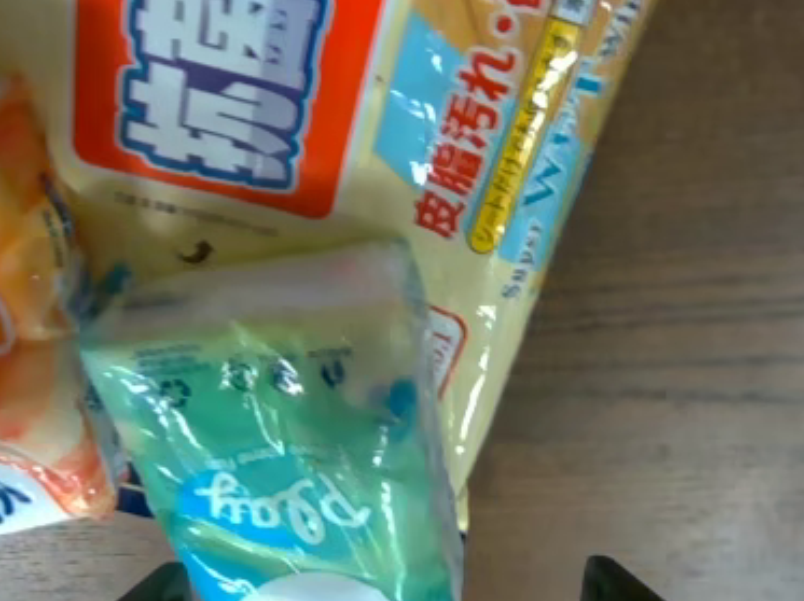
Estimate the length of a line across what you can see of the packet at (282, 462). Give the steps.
Real size ≈ 4.5 cm
Endpoints: (146, 485), (437, 438)
Size in the image = √((437 − 146)² + (485 − 438)²) = 295 px
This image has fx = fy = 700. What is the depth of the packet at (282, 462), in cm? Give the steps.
Depth = focal length × real size / size in the image = 700 × 4.5 / 295 = 10.7 cm
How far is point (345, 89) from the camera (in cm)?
10.4
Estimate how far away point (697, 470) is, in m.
0.166
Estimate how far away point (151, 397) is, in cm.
9.9
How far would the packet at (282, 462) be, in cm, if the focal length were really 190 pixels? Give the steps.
Depth = focal length × real size / size in the image = 190 × 4.5 / 295 = 2.9 cm
